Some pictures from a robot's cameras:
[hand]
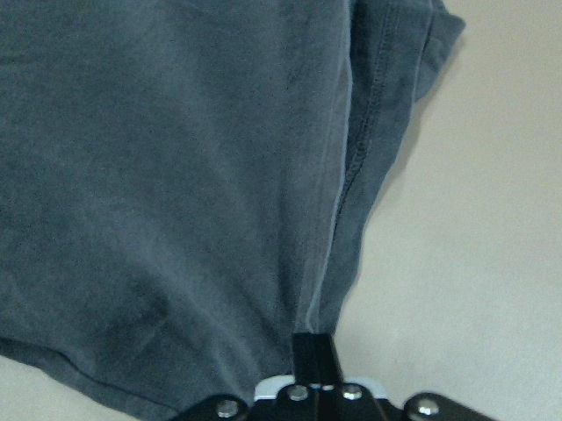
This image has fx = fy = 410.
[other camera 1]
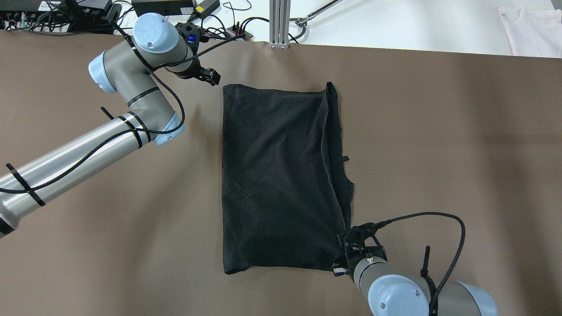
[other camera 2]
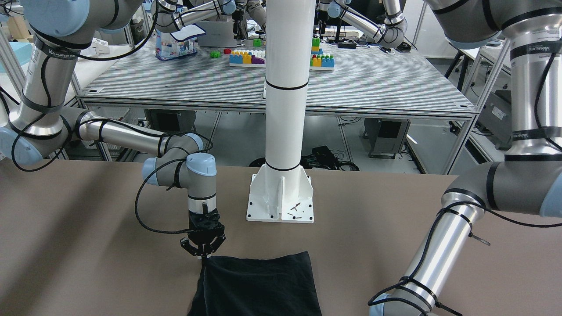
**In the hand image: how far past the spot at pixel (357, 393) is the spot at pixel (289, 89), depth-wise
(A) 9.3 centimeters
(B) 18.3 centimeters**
(A) 9.3 centimeters

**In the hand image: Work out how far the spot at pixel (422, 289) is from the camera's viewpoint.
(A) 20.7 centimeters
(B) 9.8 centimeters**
(A) 20.7 centimeters

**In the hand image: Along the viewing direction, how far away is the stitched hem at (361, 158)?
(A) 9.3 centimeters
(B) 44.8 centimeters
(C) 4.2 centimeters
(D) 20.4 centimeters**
(D) 20.4 centimeters

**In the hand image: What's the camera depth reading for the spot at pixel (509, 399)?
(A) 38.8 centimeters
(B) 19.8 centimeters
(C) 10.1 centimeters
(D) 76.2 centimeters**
(B) 19.8 centimeters

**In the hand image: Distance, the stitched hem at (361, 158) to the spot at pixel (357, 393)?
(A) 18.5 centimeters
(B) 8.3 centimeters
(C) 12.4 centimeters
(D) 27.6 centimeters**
(C) 12.4 centimeters

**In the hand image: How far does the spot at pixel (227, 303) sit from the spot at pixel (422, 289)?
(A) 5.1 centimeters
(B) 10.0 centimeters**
(B) 10.0 centimeters

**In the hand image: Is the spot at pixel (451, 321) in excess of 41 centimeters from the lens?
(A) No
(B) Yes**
(A) No

